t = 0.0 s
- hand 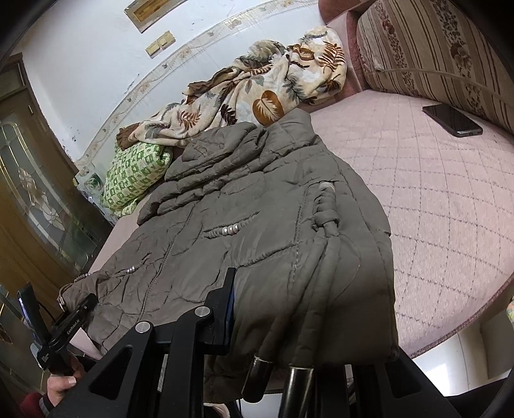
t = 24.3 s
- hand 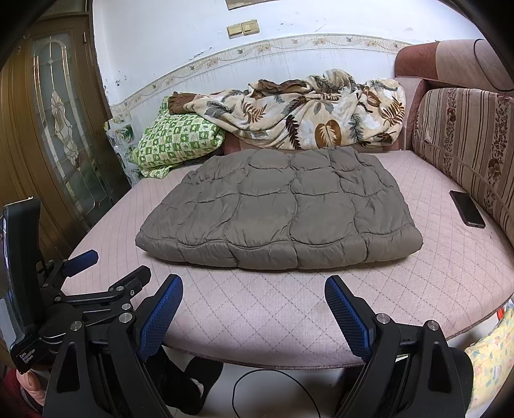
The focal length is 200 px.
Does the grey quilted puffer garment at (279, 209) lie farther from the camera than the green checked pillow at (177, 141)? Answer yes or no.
no
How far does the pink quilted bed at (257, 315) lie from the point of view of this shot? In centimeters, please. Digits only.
27.0
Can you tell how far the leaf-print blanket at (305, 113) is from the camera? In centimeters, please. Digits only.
70.3
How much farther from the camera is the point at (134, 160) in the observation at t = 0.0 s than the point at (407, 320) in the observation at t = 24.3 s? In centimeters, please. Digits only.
52.7
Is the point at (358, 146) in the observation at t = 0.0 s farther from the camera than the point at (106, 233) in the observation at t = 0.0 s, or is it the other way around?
point at (106, 233) in the observation at t = 0.0 s
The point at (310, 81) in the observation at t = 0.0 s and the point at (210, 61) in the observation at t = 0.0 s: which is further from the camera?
point at (210, 61) in the observation at t = 0.0 s
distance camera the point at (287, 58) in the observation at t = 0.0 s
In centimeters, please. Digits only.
57.4
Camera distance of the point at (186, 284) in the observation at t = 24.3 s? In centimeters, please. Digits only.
33.8
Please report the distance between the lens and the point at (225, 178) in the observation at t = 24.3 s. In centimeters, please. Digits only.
41.0
